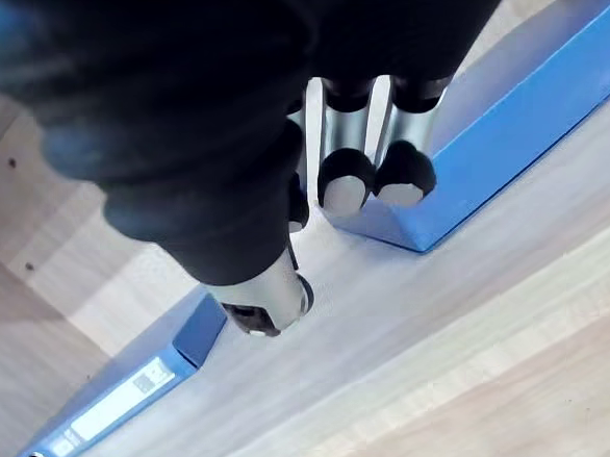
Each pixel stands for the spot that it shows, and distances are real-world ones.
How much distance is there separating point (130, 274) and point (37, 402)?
0.19 m

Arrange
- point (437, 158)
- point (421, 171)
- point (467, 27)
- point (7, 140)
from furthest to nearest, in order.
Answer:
point (7, 140), point (437, 158), point (421, 171), point (467, 27)

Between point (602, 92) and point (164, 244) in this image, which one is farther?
point (602, 92)

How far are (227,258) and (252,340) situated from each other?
214mm

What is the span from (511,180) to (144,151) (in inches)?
8.19

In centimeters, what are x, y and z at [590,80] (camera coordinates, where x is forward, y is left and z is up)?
(19.3, -16.8, 8.7)

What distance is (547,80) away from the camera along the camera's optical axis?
18.6 cm

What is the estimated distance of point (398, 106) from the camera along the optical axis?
0.12 metres

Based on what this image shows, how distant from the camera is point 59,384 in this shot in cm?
39.0

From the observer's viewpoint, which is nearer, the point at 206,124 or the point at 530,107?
the point at 206,124

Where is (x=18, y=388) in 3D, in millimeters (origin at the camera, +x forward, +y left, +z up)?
(349, 347, -194)

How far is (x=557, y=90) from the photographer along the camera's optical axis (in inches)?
7.44

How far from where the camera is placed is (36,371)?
0.38 m

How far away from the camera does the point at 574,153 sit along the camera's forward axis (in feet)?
0.57

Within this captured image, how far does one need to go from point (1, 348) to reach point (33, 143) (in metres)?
0.27

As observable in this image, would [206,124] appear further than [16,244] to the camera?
No

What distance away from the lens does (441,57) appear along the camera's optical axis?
0.08 meters

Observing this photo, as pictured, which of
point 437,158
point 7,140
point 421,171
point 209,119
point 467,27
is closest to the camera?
point 209,119

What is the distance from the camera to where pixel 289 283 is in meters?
0.08

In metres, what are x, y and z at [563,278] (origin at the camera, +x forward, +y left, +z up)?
(0.123, -0.099, -0.019)

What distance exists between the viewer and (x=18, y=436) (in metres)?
0.32

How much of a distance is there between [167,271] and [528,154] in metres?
0.45
